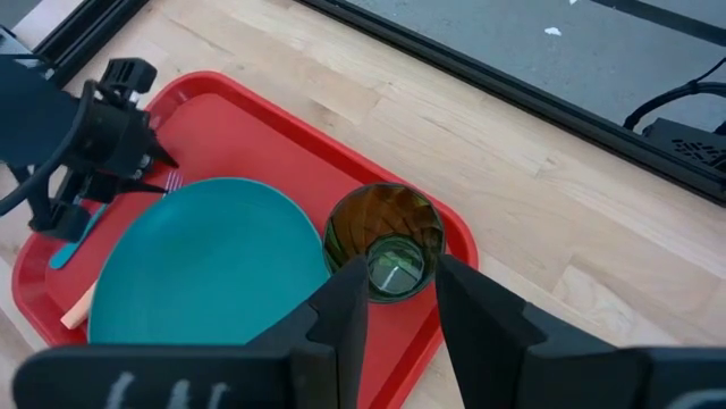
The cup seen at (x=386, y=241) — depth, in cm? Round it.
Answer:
35
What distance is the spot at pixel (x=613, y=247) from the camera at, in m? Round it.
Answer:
0.34
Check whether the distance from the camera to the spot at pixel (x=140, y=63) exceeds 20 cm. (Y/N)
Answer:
Y
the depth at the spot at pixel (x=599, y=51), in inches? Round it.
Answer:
52
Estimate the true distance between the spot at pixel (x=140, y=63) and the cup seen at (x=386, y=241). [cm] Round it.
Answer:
29
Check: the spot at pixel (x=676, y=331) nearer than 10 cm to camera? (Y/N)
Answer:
N
